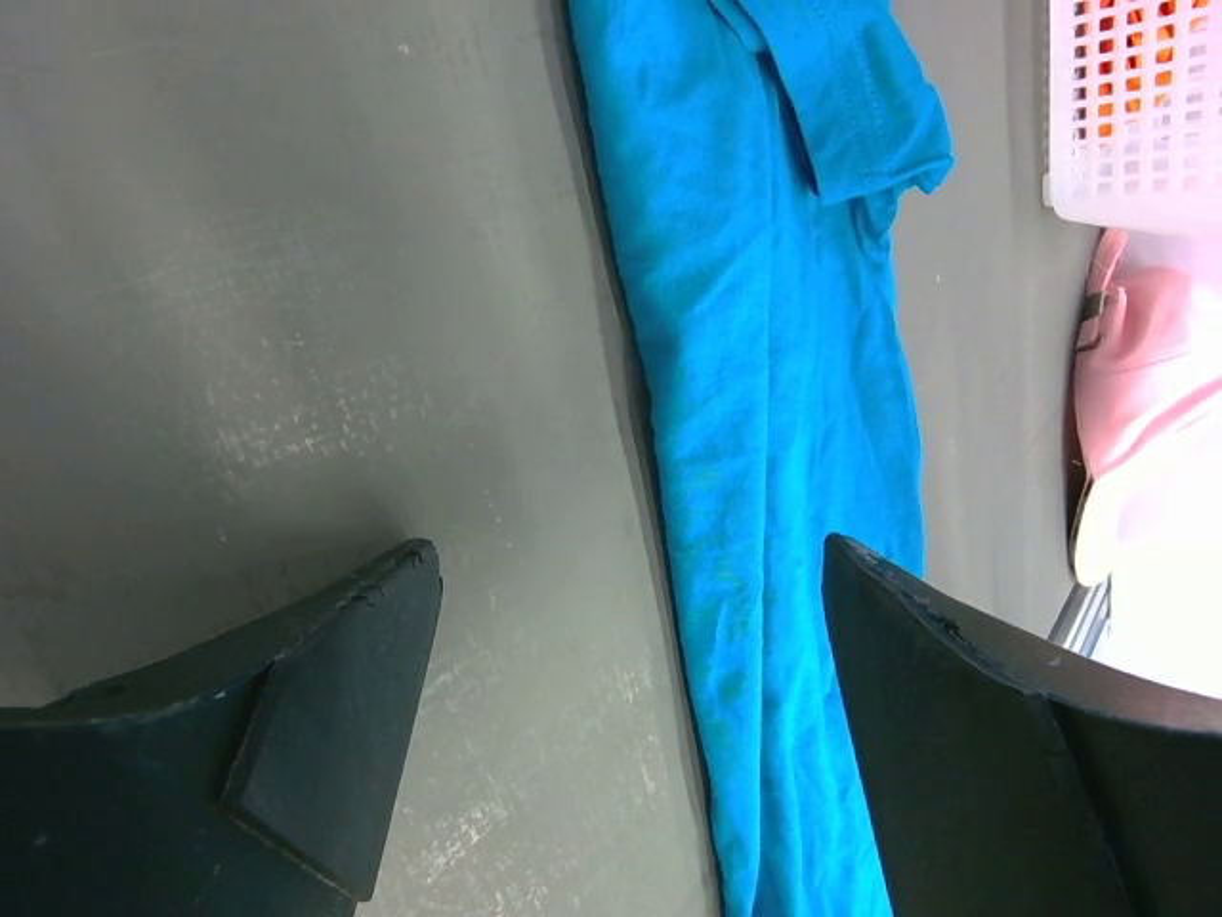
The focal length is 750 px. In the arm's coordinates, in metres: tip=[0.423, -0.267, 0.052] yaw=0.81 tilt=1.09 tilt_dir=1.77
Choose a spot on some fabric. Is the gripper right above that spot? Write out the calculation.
Fabric: pixel (766, 128)
Going straight down, the gripper lands at: (521, 537)
Error right in the picture: about 0.063 m
Error up in the picture: about 0.103 m
Picture right, in the arm's axes = (cos(yaw), sin(yaw)) = (cos(0.81), sin(0.81)) = (0.689, 0.724)
Picture up, in the arm's axes = (-sin(yaw), cos(yaw)) = (-0.724, 0.689)
Move = error right * picture right + error up * picture up = 0.063 * (0.689, 0.724) + 0.103 * (-0.724, 0.689) = (-0.031, 0.117) m
Target = tip + move = (0.423, -0.267) + (-0.031, 0.117) = (0.392, -0.150) m
Length of the move = sqrt((-0.031)^2 + 0.117^2) = 0.121 m
Lined up (within 0.02 m)? 0.121 >= 0.02, so no
